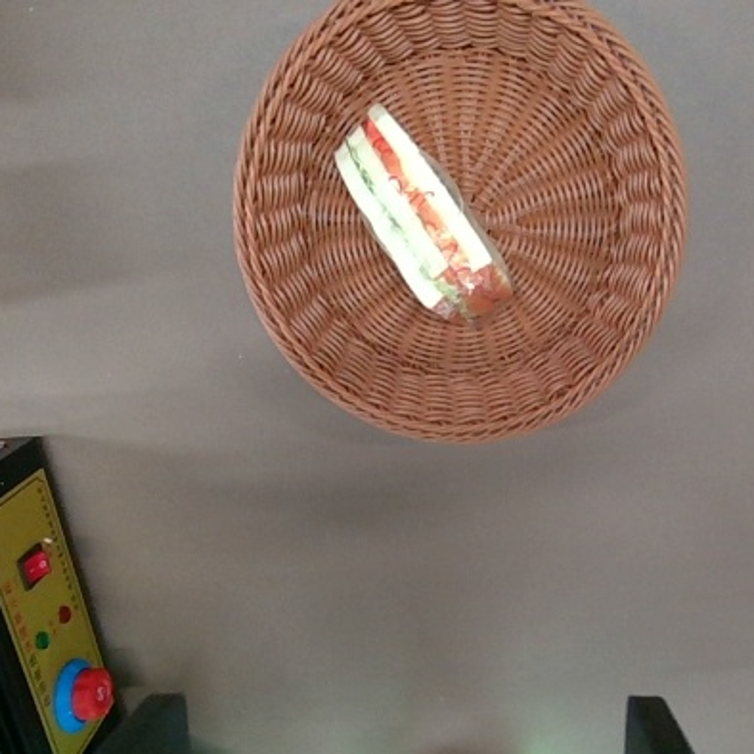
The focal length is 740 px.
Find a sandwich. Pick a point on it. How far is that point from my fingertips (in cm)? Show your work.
Where the fingertips would meet: pixel (413, 707), depth: about 16.3 cm
Sandwich: pixel (421, 215), depth: about 43.4 cm
Ahead = object depth - fingertip depth = 43.4 - 16.3 = 27.1 cm
Right of the fingertips: about -1.5 cm
Down from the fingertips: about -20.1 cm
Distance = sqrt(ahead^2 + right^2 + down^2) = sqrt(27.1^2 + (-1.5)^2 + (-20.1)^2) = 33.8 cm
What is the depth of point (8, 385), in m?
0.57
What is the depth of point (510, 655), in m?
0.67
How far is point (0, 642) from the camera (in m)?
0.52
